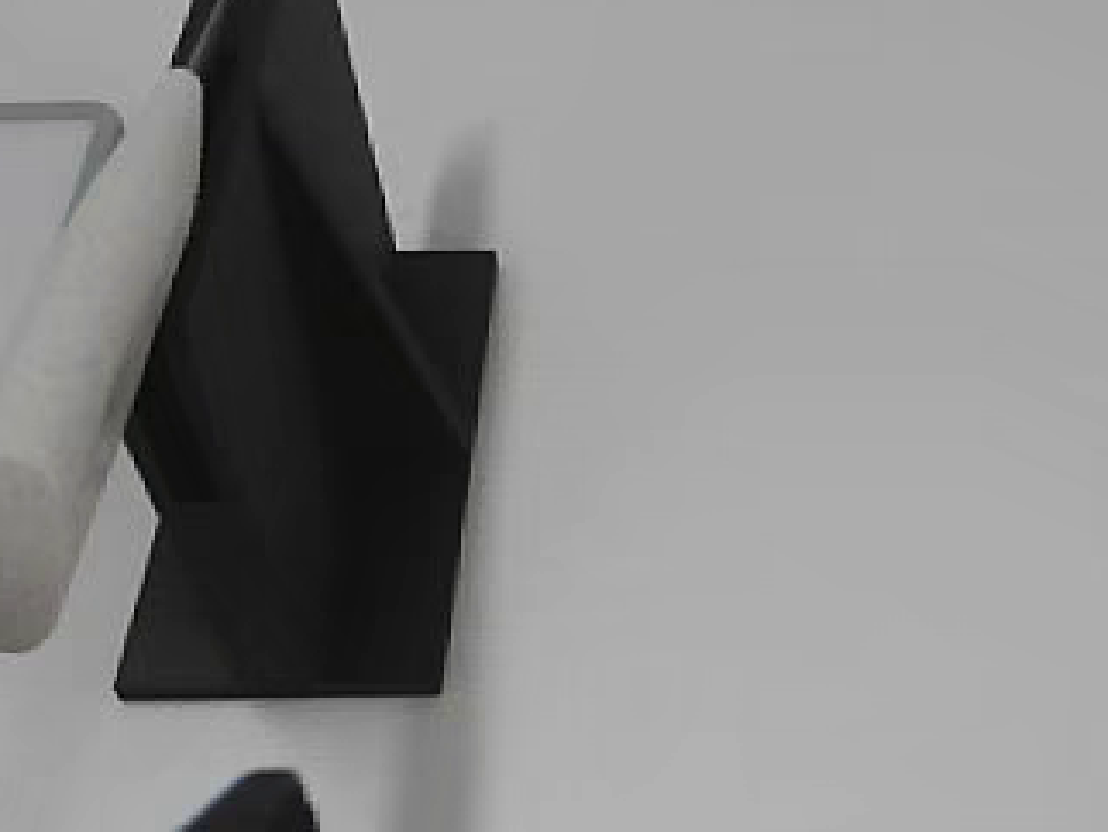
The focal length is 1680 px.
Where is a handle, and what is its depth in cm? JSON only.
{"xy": [53, 414], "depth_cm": 26.6}
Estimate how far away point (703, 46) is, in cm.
55.7
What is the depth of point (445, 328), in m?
0.473
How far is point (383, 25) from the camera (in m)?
0.564
